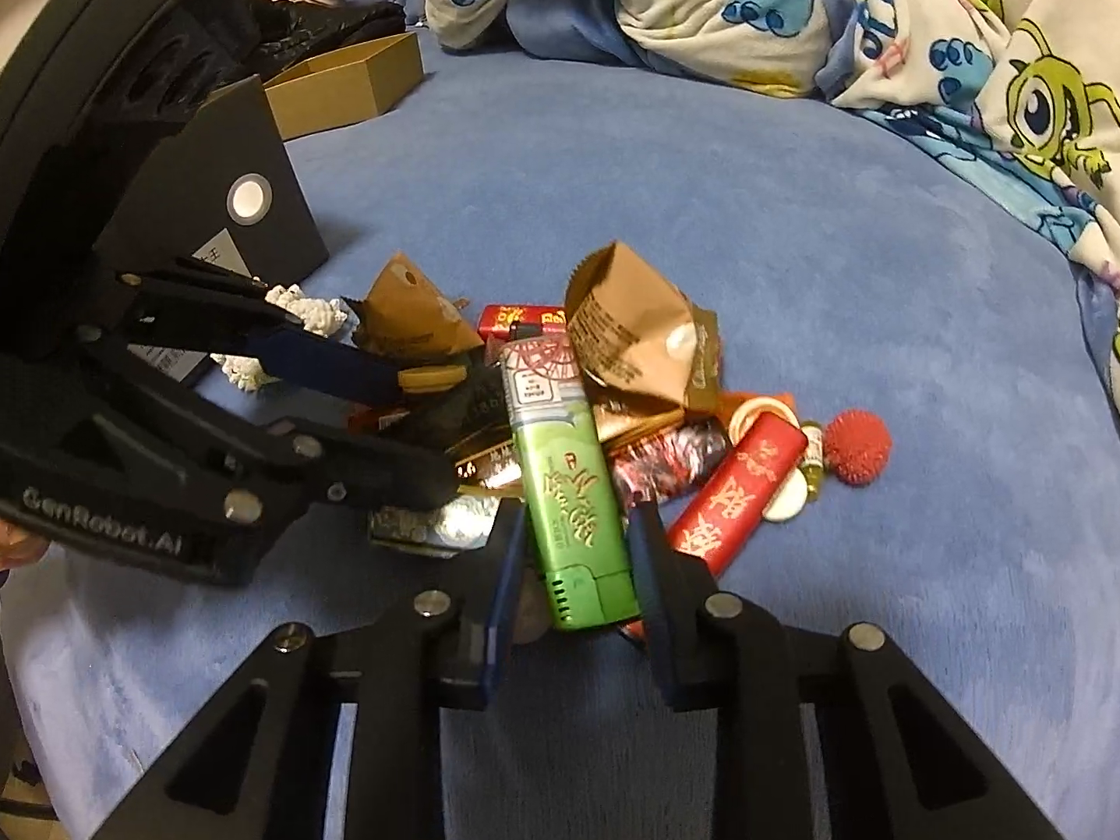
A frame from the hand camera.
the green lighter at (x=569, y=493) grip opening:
2.2 cm
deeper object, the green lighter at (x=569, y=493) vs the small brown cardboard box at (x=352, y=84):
the small brown cardboard box
